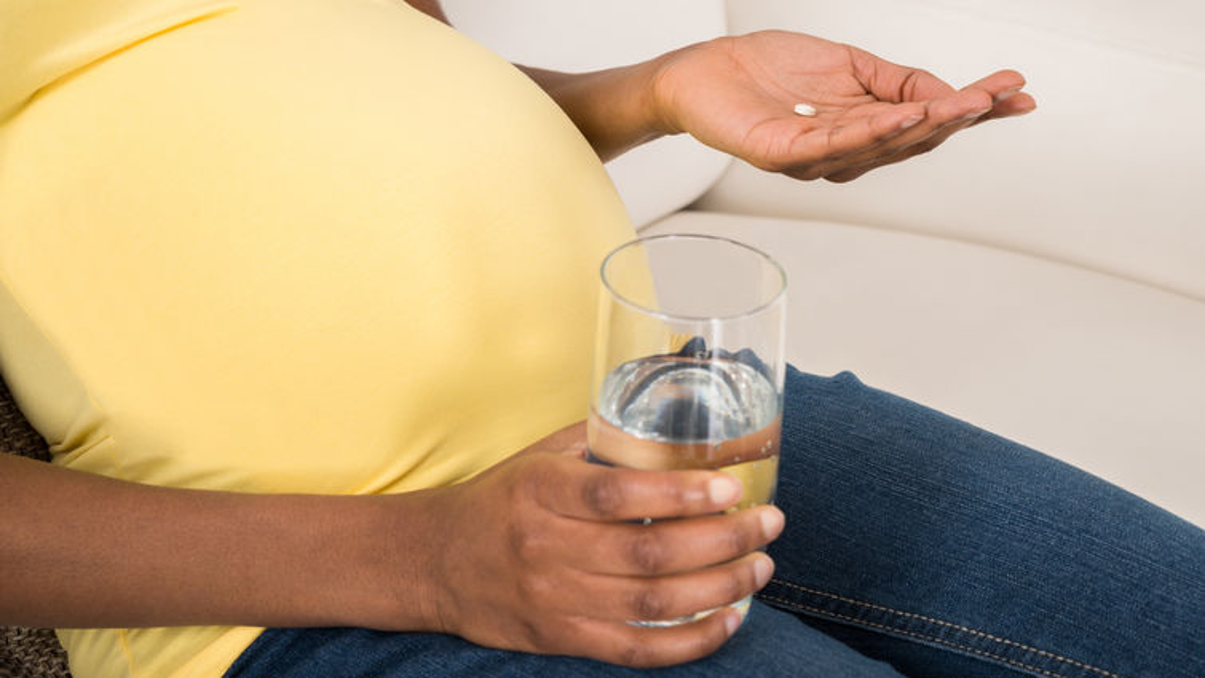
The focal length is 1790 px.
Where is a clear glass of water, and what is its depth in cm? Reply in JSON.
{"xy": [690, 362], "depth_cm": 66.2}
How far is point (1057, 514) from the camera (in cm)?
89.4
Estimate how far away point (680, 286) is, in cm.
77.3
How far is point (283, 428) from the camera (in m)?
0.810
